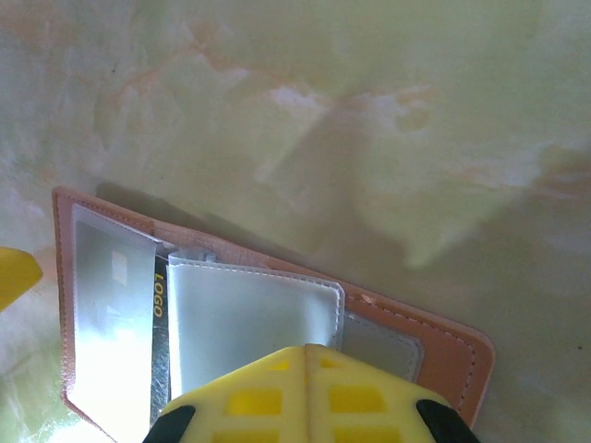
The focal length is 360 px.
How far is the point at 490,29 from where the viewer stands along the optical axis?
0.068 meters

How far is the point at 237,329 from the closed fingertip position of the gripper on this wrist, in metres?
0.021

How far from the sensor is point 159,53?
0.114 metres

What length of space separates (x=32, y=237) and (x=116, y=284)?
0.089m

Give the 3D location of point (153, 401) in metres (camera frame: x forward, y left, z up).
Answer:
(0.127, 0.052, -0.064)

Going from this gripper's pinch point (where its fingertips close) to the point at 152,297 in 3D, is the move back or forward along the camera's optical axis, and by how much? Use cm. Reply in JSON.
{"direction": "forward", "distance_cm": 2.4}

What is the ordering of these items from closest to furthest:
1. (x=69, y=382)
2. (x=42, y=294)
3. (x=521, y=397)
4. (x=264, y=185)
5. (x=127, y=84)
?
(x=521, y=397) < (x=264, y=185) < (x=127, y=84) < (x=69, y=382) < (x=42, y=294)

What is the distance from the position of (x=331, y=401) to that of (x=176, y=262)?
0.062 meters

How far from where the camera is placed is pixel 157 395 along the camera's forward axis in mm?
125

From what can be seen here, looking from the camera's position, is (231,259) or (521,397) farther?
(231,259)

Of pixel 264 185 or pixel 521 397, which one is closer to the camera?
pixel 521 397

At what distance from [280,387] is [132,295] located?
7.5 centimetres

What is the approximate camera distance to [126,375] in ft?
0.438

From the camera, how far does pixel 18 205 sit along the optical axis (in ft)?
0.598

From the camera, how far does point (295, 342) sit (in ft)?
0.310

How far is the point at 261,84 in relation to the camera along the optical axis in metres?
0.096

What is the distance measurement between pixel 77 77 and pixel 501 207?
0.154 meters

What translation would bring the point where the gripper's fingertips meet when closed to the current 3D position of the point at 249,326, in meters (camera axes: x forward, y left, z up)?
(0.006, 0.015, 0.008)

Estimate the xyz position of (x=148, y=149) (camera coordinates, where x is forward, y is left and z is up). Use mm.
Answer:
(124, 52, 25)

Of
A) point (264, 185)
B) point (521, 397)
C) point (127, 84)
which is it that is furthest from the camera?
point (127, 84)

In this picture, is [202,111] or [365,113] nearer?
[365,113]

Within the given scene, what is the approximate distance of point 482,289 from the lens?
0.246ft

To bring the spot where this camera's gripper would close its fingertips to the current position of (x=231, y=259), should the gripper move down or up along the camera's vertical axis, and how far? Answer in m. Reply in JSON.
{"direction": "up", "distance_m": 0.026}

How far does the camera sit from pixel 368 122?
3.25 inches

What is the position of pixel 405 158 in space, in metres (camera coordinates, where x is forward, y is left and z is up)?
(0.079, -0.024, 0.014)

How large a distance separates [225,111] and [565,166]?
83 millimetres

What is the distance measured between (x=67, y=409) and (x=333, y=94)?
0.691 feet
